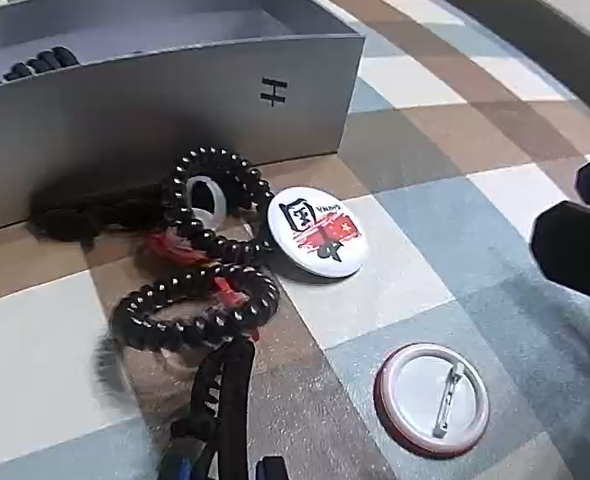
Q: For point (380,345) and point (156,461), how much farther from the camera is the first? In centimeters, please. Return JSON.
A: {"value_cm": 4.3}
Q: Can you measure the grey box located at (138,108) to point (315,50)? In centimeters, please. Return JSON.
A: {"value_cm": 7.4}
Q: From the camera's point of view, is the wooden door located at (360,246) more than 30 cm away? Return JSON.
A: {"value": null}
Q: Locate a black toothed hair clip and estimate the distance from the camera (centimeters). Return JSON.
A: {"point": [228, 436], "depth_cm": 11.5}
